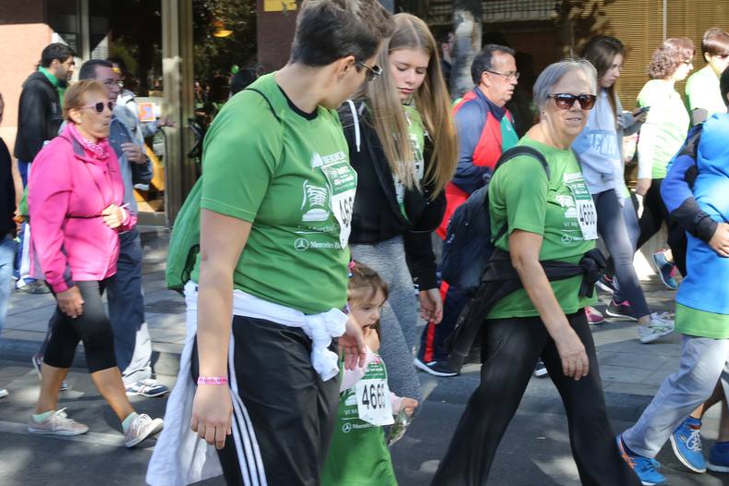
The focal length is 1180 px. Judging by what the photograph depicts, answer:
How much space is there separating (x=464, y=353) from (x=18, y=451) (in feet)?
8.75

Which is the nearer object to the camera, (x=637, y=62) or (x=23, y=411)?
(x=23, y=411)

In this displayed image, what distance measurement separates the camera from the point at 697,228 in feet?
15.3

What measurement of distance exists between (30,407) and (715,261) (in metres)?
4.15

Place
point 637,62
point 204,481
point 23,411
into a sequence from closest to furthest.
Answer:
point 204,481 < point 23,411 < point 637,62

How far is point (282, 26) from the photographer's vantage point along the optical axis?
38.1ft

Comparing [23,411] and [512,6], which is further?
[512,6]

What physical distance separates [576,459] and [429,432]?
1837 millimetres

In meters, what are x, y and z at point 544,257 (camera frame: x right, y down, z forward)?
(0.68, 0.05, 4.40)

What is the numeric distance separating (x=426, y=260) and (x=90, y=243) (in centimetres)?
210

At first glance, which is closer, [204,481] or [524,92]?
[204,481]

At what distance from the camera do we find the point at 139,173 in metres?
8.15

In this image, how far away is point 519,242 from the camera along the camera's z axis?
4248mm

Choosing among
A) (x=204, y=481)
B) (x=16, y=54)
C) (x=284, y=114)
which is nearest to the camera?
(x=284, y=114)

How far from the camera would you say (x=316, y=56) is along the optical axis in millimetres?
3039

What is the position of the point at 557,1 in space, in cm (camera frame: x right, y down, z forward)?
(174, -218, 1047)

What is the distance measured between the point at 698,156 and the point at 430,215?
1.14m

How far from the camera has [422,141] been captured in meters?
4.69

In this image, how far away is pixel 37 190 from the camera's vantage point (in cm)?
600

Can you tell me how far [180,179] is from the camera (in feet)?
45.5

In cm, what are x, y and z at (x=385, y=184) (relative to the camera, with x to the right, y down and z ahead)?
(8, -22, 446)

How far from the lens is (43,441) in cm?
624

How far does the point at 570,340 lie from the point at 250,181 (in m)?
1.78
